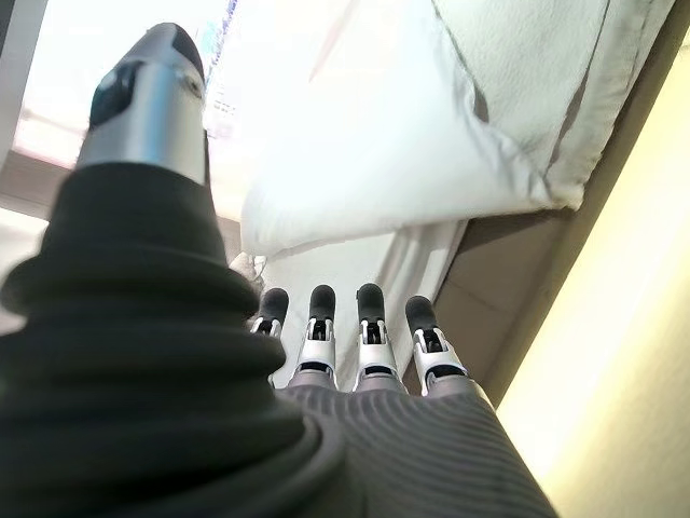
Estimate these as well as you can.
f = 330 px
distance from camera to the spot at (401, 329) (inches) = 29
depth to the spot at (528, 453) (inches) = 27
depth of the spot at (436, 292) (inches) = 29
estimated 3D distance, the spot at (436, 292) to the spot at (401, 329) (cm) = 11
